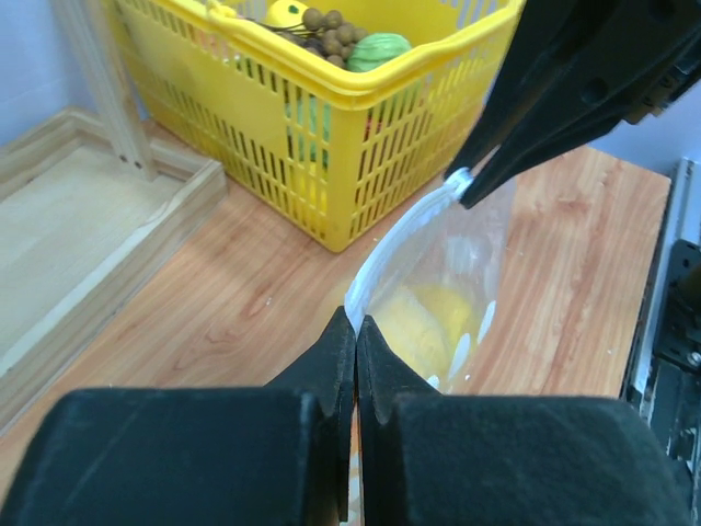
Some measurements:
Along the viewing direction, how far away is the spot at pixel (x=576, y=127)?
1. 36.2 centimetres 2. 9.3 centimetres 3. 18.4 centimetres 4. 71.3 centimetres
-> 3
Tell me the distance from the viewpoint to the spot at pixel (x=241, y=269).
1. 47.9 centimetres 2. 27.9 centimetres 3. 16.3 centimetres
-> 1
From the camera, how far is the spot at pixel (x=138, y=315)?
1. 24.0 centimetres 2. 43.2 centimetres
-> 2
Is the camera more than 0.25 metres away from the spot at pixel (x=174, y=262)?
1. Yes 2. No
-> 1
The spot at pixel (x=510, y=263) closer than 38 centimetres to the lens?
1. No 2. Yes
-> 1
